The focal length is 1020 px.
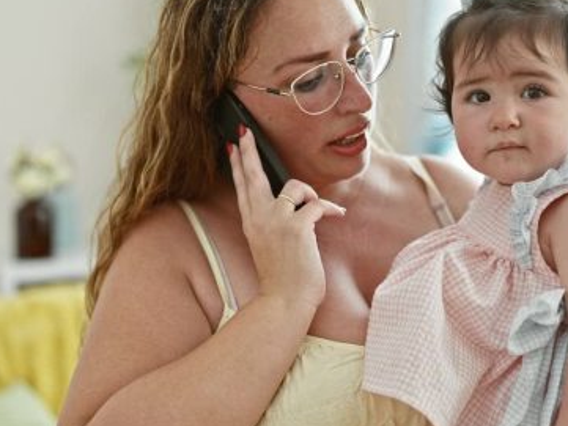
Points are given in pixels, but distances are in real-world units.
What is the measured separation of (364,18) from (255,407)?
2.02ft

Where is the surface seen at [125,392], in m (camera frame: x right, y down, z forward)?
(-0.20, 0.22, 1.27)

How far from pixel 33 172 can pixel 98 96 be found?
0.72 metres

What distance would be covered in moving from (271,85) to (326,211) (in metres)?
0.20

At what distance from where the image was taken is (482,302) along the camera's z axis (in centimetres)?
126

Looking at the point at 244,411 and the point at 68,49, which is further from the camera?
the point at 68,49

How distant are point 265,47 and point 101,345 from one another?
465 millimetres

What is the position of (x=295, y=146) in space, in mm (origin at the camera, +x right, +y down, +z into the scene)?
(16, -96, 1488)

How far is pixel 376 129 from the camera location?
6.04 ft

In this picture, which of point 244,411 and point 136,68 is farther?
point 136,68

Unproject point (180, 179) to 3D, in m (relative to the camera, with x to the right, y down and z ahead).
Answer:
(-0.15, -0.05, 1.48)

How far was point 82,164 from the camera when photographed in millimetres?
4590

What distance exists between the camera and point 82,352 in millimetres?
1351

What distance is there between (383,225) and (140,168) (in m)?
0.38

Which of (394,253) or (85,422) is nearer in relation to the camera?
(85,422)

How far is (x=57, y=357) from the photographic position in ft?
11.7

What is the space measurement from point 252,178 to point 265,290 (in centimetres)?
18

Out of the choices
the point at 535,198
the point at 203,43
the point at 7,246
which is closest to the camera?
the point at 535,198

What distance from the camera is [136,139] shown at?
152cm

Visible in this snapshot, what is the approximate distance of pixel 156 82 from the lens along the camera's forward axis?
151 centimetres

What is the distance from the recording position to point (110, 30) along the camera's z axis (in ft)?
15.1

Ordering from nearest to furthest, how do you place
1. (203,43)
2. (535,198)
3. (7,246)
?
(535,198) < (203,43) < (7,246)

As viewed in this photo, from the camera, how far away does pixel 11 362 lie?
136 inches
